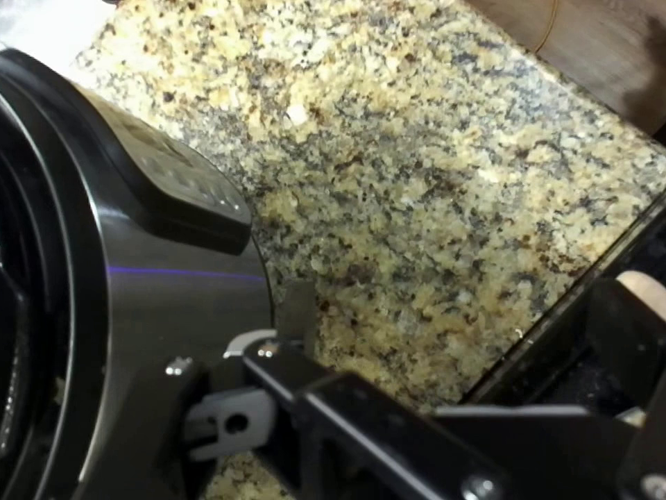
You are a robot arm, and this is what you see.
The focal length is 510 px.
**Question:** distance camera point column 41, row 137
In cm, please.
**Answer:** 18.0

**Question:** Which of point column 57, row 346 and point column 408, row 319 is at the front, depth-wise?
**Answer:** point column 57, row 346

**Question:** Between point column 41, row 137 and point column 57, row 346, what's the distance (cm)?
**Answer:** 7.2

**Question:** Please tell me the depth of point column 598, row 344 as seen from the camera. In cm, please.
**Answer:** 15.2

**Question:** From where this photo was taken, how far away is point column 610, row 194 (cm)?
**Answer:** 29.6

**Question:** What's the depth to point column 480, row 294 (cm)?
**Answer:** 31.1

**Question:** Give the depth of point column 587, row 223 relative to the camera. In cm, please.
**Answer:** 29.8

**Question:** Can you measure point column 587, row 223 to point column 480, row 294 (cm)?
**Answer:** 7.6

